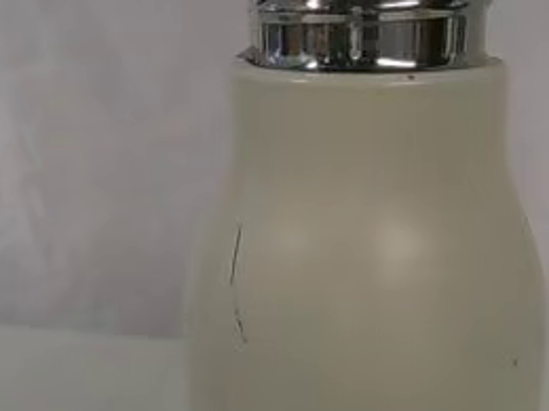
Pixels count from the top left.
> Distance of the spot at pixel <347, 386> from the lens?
4.8 inches
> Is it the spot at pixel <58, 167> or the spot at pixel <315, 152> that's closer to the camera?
the spot at pixel <315, 152>
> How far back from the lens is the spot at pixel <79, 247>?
23.1 inches
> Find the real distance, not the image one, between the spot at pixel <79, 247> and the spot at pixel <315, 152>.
19.2 inches
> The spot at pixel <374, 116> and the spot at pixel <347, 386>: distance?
1.6 inches
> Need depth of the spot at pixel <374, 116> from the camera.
4.7 inches
